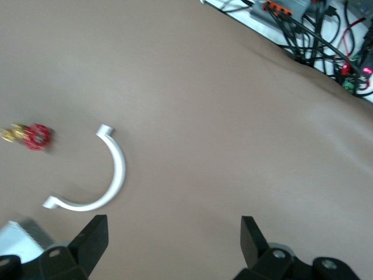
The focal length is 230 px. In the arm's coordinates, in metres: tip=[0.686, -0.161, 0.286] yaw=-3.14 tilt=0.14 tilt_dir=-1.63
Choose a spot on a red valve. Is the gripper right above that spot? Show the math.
Red valve: at (32, 136)
Where the gripper would land: (182, 180)
Error right in the picture ≈ -0.274 m
Error up in the picture ≈ 0.090 m
Picture right, in the arm's axes = (cos(yaw), sin(yaw)) = (cos(-3.14), sin(-3.14)) = (-1.000, -0.002)
Picture up, in the arm's axes = (-sin(yaw), cos(yaw)) = (0.002, -1.000)
Move = error right · picture right + error up · picture up = -0.274 · (-1.000, -0.002) + 0.090 · (0.002, -1.000) = (0.274, -0.089) m
New position = tip + move = (0.686, -0.161) + (0.274, -0.089) = (0.960, -0.250) m
Length of the move = √(0.274² + (-0.089)²) = 0.288 m
Lined up (within 0.02 m)? 0.288 ≥ 0.02, so no
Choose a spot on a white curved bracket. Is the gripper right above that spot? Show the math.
White curved bracket: at (119, 171)
Where the gripper would land: (182, 180)
Error right in the picture ≈ -0.122 m
Error up in the picture ≈ 0.021 m
Picture right, in the arm's axes = (cos(yaw), sin(yaw)) = (cos(-3.14), sin(-3.14)) = (-1.000, -0.002)
Picture up, in the arm's axes = (-sin(yaw), cos(yaw)) = (0.002, -1.000)
Move = error right · picture right + error up · picture up = -0.122 · (-1.000, -0.002) + 0.021 · (0.002, -1.000) = (0.122, -0.021) m
New position = tip + move = (0.686, -0.161) + (0.122, -0.021) = (0.808, -0.182) m
Length of the move = √(0.122² + (-0.021)²) = 0.124 m
Lined up (within 0.02 m)? 0.124 ≥ 0.02, so no
